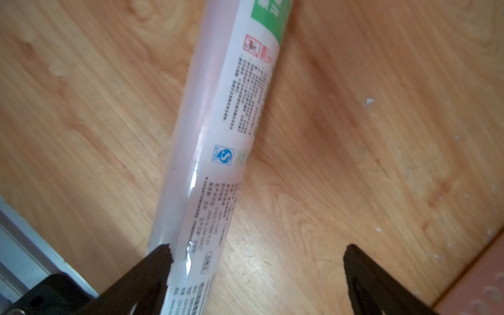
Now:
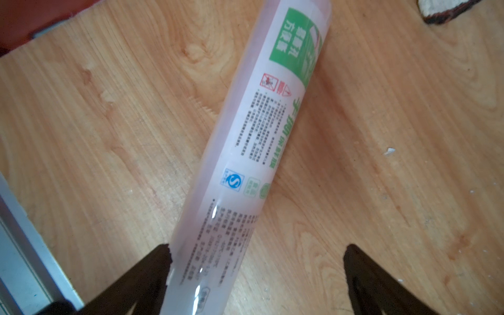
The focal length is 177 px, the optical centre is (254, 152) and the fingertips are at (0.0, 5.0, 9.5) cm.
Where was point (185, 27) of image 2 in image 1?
out of view
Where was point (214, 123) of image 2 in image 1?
[179, 90]
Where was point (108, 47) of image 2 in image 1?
[43, 13]
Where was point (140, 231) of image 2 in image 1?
[117, 206]
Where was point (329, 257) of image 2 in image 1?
[308, 214]
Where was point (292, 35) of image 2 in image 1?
out of view
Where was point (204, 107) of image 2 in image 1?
[162, 72]
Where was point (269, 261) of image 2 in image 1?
[248, 223]
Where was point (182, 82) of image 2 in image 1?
[133, 46]
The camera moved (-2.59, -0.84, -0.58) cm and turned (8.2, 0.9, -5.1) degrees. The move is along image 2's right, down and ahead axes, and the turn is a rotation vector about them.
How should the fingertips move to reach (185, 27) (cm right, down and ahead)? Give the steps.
In image 1: out of view, so can't triangulate
Estimated depth ≈ 14.4 cm
Right of the camera ≈ -5.6 cm
Down from the camera ≈ -9.6 cm
Offset = (right, down, depth) − fingertips = (-5.6, -9.6, 14.4) − (0.0, 5.0, 9.5) = (-5.6, -14.6, 4.9) cm
Is that point where the fingertips would close? no
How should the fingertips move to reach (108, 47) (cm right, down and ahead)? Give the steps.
In image 1: (43, 13)
Lens distortion: small
With the camera's turn undone = (43, 13) rotated by (-8.2, -0.9, 5.1) degrees = (69, 32)
Disparity in x = 69 − 108 = -39 px
Pixels from centre = 69 − 254 = -185 px
Depth = (focal length × move right − pixels from centre × move ahead) / disparity = (177 × (-2.59) − (-185) × (-0.58)) / (-39) = (-458.43 − 107.3) / (-39) = -565.73 / (-39) = 14.5 cm
Right of the camera ≈ -12.1 cm
Down from the camera ≈ -8.1 cm
Offset = (right, down, depth) − fingertips = (-12.1, -8.1, 14.5) − (0.0, 5.0, 9.5) = (-12.1, -13.1, 5.0) cm
Is that point where the fingertips would close? no
